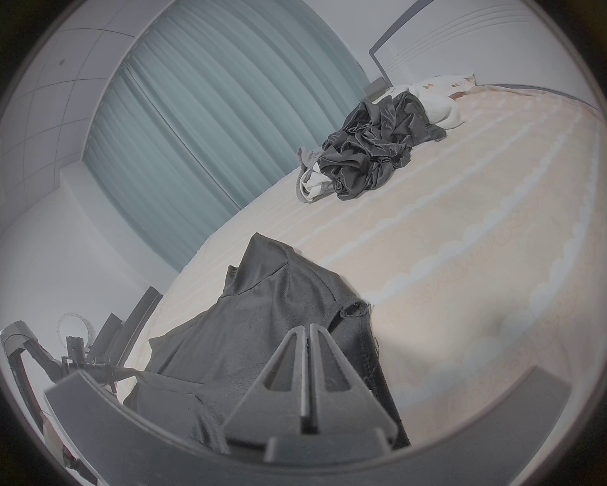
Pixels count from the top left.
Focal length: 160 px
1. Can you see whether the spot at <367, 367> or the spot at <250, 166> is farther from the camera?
spot at <250, 166>
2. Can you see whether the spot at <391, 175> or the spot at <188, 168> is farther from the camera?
spot at <188, 168>
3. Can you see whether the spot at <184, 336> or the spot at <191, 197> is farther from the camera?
spot at <191, 197>
